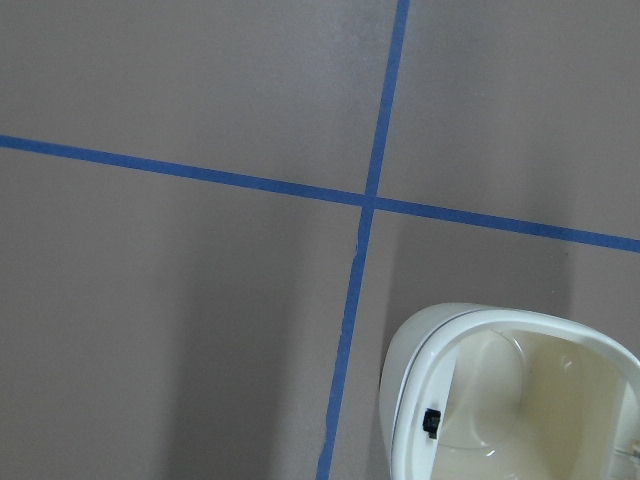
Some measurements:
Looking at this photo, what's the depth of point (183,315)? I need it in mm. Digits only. 379
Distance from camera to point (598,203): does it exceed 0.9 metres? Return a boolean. false
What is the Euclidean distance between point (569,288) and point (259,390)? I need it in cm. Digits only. 26.3
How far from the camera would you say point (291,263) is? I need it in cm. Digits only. 38.0
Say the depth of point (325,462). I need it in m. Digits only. 0.368
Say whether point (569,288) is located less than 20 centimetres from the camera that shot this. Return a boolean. false
